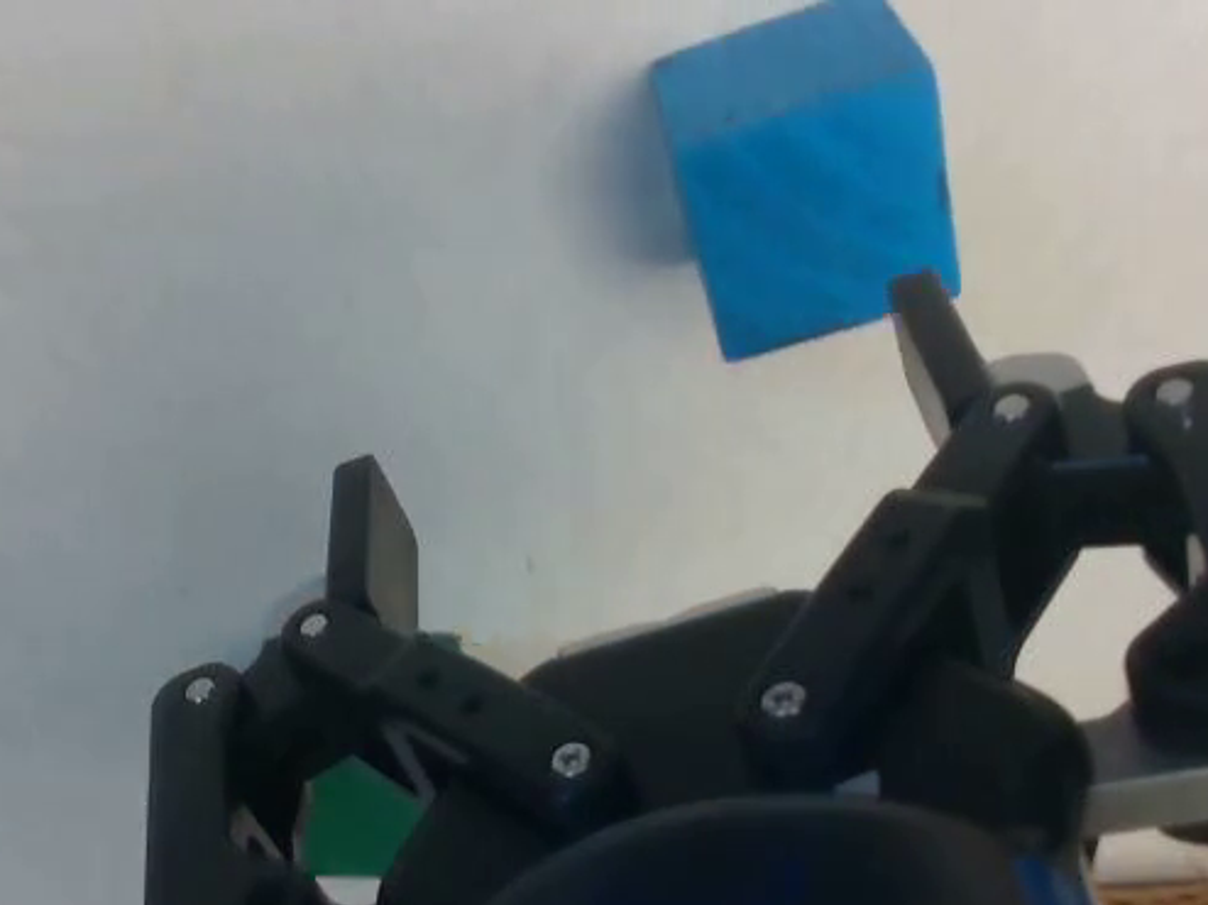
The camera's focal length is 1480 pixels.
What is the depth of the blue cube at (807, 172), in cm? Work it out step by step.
True size ~ 4.9 cm
Endpoints: (681, 209), (942, 134)
Apparent size = sqrt((942 - 681)**2 + (209 - 134)**2) = 272 px
Depth = focal length * true size / apparent size = 1480 * 4.9 / 272 = 26.7 cm
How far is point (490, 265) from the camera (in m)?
0.352
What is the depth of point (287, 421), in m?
0.379
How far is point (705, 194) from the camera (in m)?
0.287
